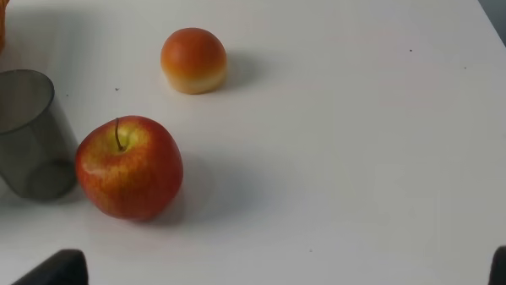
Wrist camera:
Input: Hand placement for shoving the apple at <129, 168> toward the gripper: right or left side of it, from the camera's view?
Output: left
Input: Which is horizontally closer to the image's left edge, the cup at <30, 147> or the apple at <129, 168>?
Output: the cup
Input: Which direction, right or left, in the camera's frame, would you tell someone to slide the gripper so it sits level with the cup at <30, 147> side to side?
Output: left
